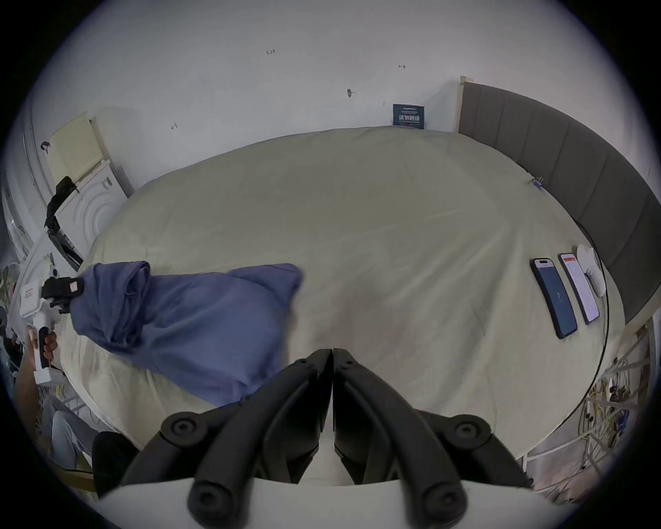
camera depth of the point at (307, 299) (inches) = 9
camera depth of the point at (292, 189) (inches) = 16
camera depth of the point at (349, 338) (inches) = 8
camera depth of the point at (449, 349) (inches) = 7
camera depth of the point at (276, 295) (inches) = 9
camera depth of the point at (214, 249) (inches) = 12
